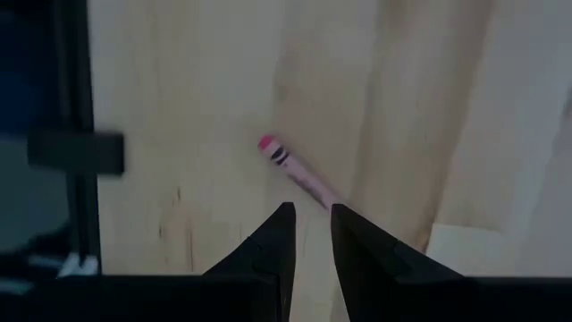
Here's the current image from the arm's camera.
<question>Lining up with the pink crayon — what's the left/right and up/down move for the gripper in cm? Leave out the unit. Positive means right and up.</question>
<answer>[-1.6, 0.7]</answer>
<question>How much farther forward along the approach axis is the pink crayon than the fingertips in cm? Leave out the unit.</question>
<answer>4.8</answer>
